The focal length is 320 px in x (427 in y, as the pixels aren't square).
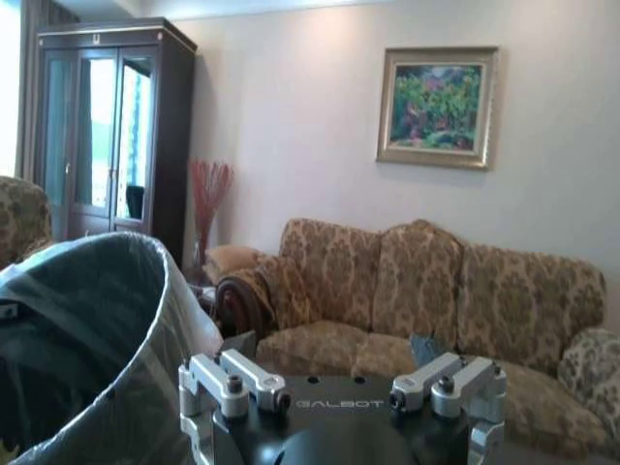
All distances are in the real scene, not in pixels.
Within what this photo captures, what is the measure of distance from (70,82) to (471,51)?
11.970 feet

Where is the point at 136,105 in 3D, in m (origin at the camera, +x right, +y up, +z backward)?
(-1.614, 0.899, -2.857)

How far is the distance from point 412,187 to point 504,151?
65.4cm

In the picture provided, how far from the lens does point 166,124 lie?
2.796m

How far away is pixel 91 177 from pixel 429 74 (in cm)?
312.1

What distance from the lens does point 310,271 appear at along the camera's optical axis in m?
2.323

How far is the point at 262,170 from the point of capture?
9.342 feet

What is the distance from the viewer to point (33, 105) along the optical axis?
10.602 feet

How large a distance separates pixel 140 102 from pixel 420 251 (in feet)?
8.504

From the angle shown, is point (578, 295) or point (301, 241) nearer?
point (578, 295)

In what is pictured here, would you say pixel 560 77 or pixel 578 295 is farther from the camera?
pixel 560 77

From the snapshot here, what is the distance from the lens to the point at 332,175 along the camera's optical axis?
8.669 ft

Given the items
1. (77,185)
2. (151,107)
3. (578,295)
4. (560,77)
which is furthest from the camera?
(77,185)

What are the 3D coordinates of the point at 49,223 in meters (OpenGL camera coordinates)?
(-1.443, 0.054, -1.713)

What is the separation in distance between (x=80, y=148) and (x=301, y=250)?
2406mm

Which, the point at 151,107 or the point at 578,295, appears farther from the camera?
the point at 151,107

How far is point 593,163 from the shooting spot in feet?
6.796

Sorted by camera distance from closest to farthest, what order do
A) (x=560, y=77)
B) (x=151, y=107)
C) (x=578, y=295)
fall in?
(x=578, y=295) → (x=560, y=77) → (x=151, y=107)

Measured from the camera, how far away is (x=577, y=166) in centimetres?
209.9

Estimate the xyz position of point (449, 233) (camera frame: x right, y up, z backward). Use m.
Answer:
(0.977, 0.015, -2.264)

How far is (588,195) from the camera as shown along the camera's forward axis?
6.813 ft

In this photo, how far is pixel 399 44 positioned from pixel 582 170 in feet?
4.702

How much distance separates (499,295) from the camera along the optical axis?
1929 millimetres
